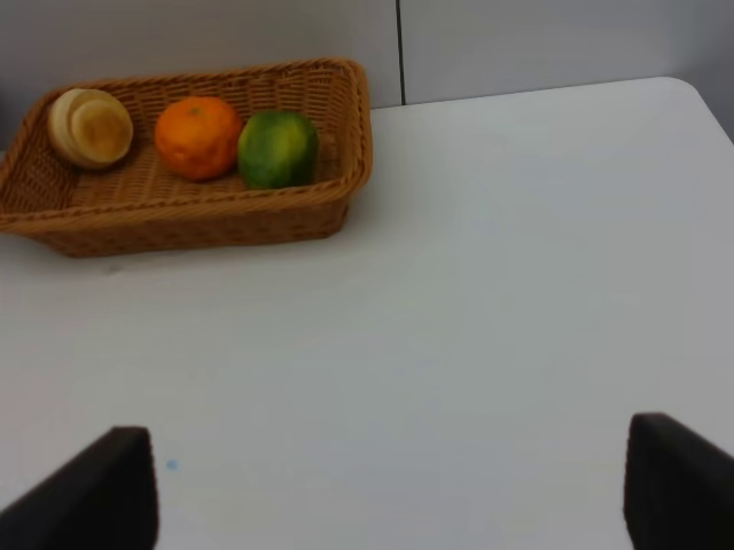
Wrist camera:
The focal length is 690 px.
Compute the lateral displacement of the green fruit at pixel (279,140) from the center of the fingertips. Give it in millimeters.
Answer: Left 71mm
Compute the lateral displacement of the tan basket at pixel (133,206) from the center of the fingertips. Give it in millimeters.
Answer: Left 172mm
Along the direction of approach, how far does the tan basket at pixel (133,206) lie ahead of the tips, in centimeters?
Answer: 38.7cm
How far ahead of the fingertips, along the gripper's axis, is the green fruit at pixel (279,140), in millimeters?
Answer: 441mm
